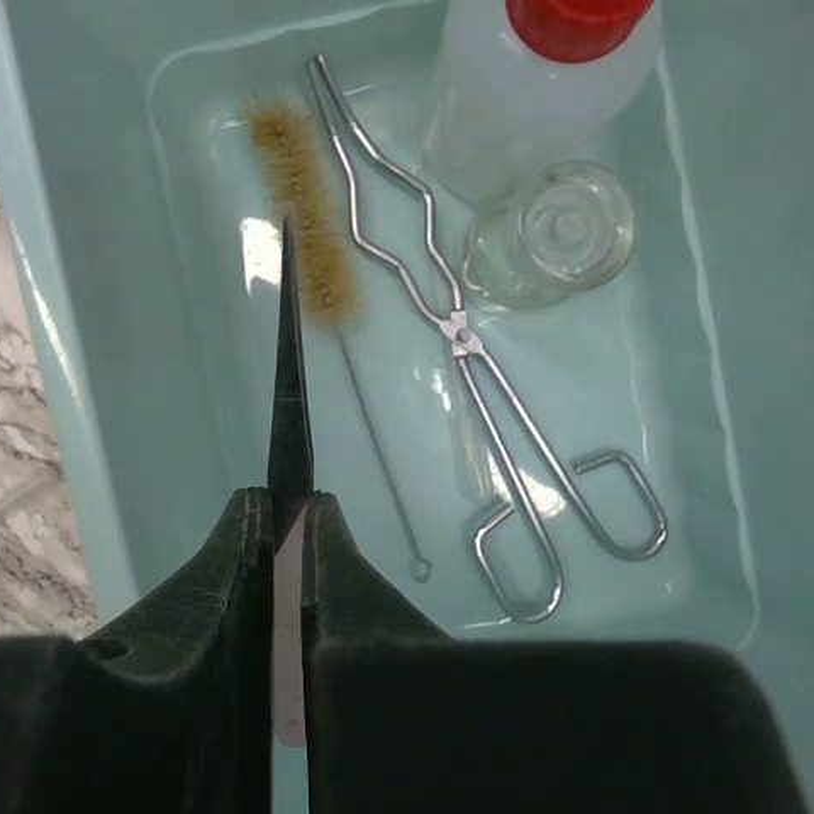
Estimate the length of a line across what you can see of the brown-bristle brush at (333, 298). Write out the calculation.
True size ≈ 20.3 cm
Endpoints: (273, 101), (420, 581)
Size in pixels = √((420 - 273)² + (581 - 101)²) = 502 px
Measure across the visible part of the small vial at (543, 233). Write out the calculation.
True size ≈ 3.6 cm
Endpoints: (520, 187), (573, 293)
Size in pixels = √((573 - 520)² + (293 - 187)²) = 119 px
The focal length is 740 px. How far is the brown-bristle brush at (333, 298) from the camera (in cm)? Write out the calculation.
Depth = focal length × true size / size in pixels = 740 × 20.3 / 502 = 29.9 cm
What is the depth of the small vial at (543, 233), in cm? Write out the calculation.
Depth = focal length × true size / size in pixels = 740 × 3.6 / 119 = 22.4 cm
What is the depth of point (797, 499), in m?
0.232
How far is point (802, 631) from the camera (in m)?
0.241
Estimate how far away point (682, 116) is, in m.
0.246
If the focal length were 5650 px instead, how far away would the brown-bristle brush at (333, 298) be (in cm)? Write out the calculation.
Depth = focal length × true size / size in pixels = 5650 × 20.3 / 502 = 228.5 cm
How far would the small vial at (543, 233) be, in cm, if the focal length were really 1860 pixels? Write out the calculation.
Depth = focal length × true size / size in pixels = 1860 × 3.6 / 119 = 56.3 cm
